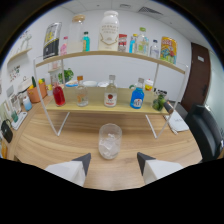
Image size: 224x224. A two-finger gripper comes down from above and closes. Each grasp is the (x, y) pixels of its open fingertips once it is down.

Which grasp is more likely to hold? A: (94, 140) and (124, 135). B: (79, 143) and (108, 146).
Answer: A

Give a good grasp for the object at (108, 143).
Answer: [[96, 137], [124, 138]]

